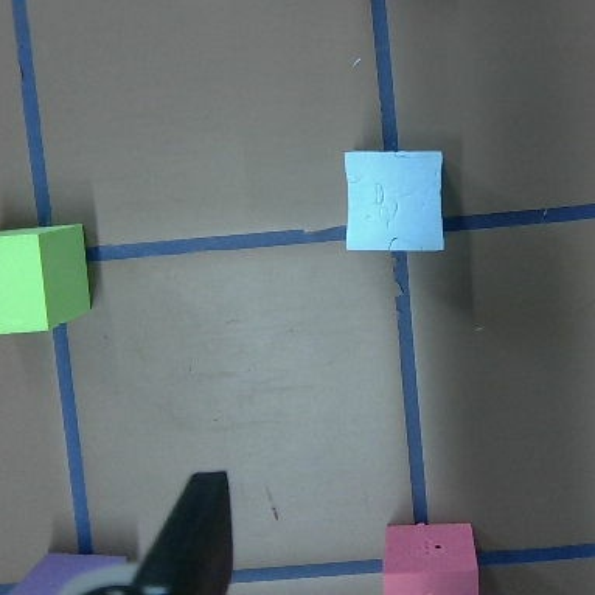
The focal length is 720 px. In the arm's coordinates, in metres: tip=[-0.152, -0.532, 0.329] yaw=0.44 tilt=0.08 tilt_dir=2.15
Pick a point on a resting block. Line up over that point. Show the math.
Resting block: pixel (14, 280)
Spot straight below the gripper: (417, 292)
Offset right in the image ≈ -0.246 m
Offset up in the image ≈ 0.021 m
Image right, in the arm's axes = (cos(yaw), sin(yaw)) = (cos(0.44), sin(0.44)) = (0.905, 0.426)
Image up, in the arm's axes = (-sin(yaw), cos(yaw)) = (-0.426, 0.905)
Move = offset right × image right + offset up × image up = -0.246 × (0.905, 0.426) + 0.021 × (-0.426, 0.905) = (-0.232, -0.086) m
New position = tip + move = (-0.152, -0.532) + (-0.232, -0.086) = (-0.384, -0.618) m
Distance to move = √((-0.232)² + (-0.086)²) = 0.247 m
Already lined up (within 0.02 m)? 0.247 ≥ 0.02, so no
